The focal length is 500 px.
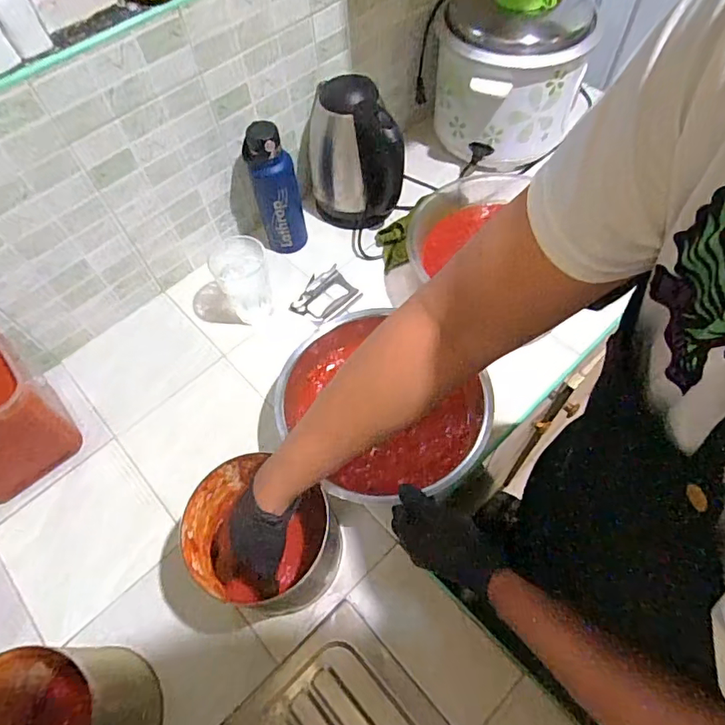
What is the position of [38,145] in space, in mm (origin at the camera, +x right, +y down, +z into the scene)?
(-392, -262, 606)

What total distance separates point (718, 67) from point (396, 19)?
78.1 cm

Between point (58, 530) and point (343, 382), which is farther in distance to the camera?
point (58, 530)

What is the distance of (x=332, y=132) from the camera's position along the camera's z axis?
0.80 meters

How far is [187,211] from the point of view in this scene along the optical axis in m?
0.81

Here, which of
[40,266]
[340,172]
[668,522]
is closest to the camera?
[668,522]

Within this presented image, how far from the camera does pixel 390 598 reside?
624 millimetres

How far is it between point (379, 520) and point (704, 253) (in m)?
0.52

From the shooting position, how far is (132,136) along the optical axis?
0.67m

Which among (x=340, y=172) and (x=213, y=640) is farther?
(x=340, y=172)

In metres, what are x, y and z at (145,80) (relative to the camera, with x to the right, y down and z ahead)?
(-0.278, -0.361, 0.641)

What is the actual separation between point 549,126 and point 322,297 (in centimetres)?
51.6

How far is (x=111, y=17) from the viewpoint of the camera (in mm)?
604

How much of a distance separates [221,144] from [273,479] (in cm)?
55.1

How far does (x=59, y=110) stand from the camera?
0.60 metres

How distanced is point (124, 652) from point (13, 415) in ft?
1.03

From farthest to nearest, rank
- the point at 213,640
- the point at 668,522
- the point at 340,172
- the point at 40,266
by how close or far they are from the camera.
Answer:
the point at 340,172
the point at 40,266
the point at 213,640
the point at 668,522

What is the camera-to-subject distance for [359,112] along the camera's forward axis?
2.511 ft

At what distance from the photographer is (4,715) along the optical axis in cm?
49.6

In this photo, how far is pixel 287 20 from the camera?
727 mm

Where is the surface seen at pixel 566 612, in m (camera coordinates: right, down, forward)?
(0.182, 0.223, 0.447)

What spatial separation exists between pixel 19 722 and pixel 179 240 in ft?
2.17
